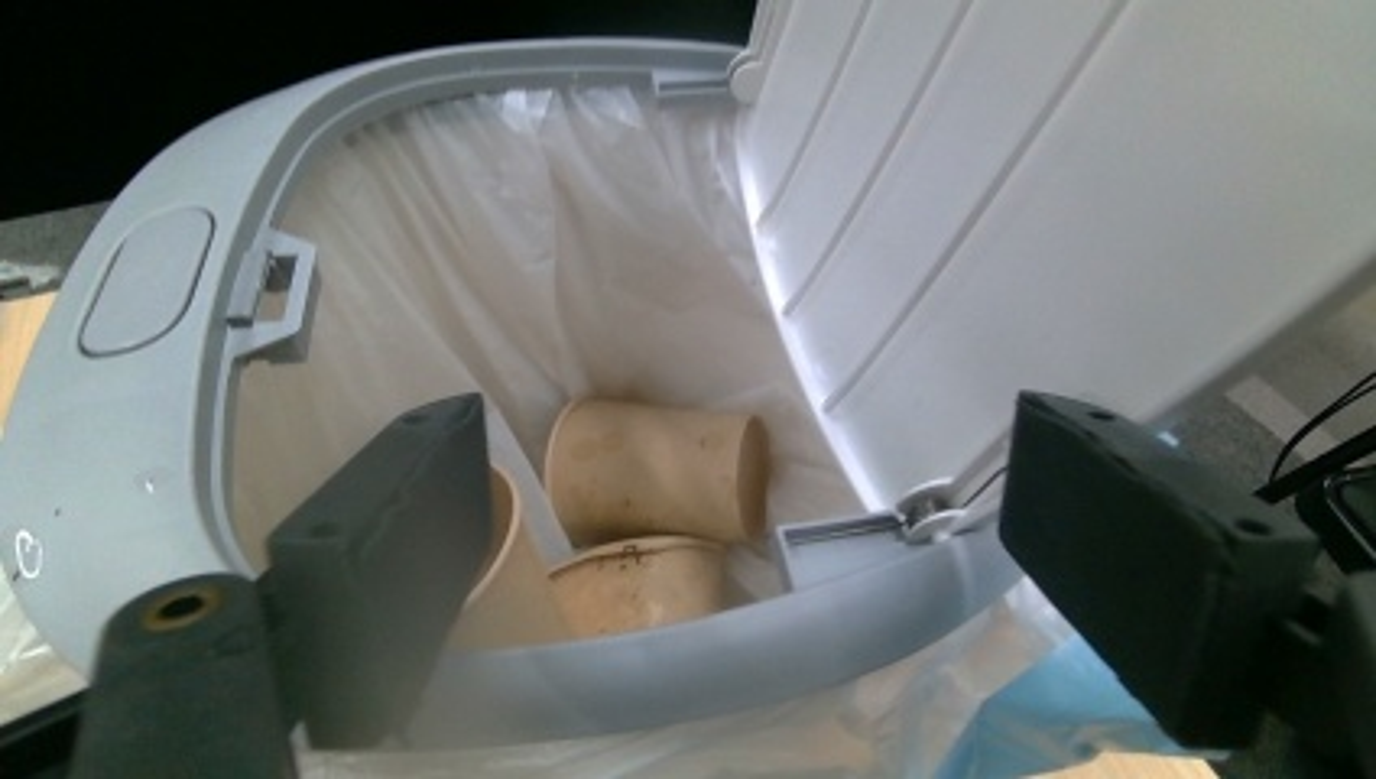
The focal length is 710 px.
Should a centred tool travel towards or away from the right side of the frame to grab the bin at pixel (900,215)?

towards

Should a rope on the bin at pixel (900,215) be pulled leftwards to centre it in the frame?

yes

